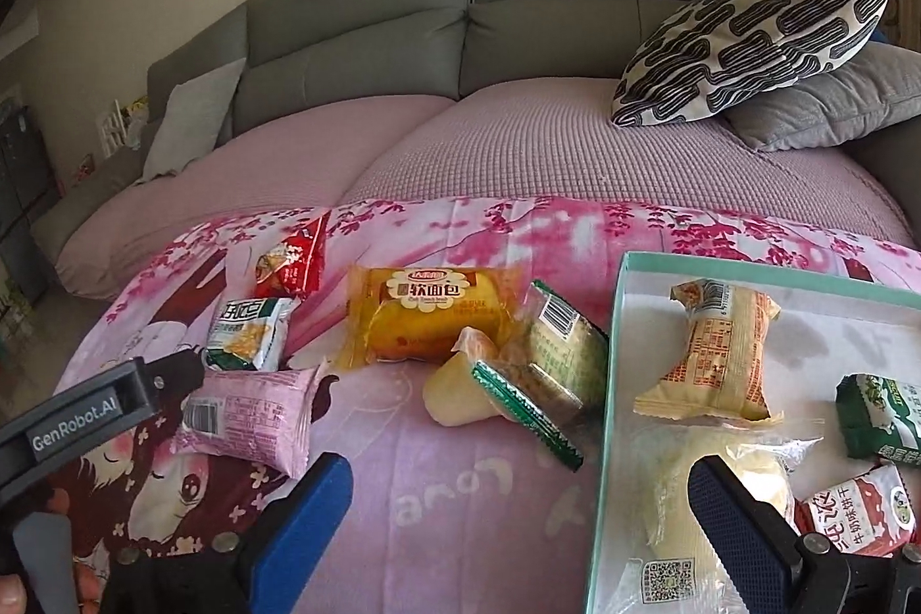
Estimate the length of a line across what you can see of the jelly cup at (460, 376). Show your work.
True span ~ 4.2 cm
Edges: (459, 336), (462, 425)
Apparent span = sqrt((462 - 459)**2 + (425 - 336)**2) = 89 px
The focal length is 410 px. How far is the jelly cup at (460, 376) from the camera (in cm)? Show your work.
Distance = focal length * true span / apparent span = 410 * 4.2 / 89 = 19.3 cm
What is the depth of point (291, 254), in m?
0.247
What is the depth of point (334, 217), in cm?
35.7
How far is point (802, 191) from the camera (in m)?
0.329
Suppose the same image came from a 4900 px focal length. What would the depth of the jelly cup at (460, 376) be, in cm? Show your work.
Distance = focal length * true span / apparent span = 4900 * 4.2 / 89 = 231.2 cm
